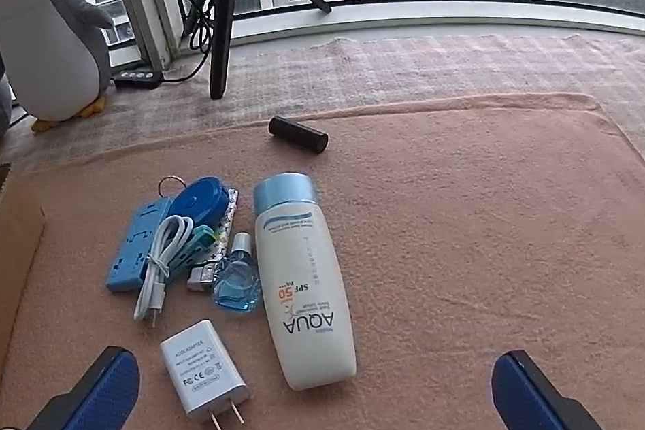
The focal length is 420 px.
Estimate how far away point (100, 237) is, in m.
0.303
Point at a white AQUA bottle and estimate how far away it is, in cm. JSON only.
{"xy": [305, 302], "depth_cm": 22.5}
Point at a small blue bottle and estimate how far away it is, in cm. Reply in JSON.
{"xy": [237, 290], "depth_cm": 24.5}
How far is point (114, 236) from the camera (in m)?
0.302
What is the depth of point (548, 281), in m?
0.244
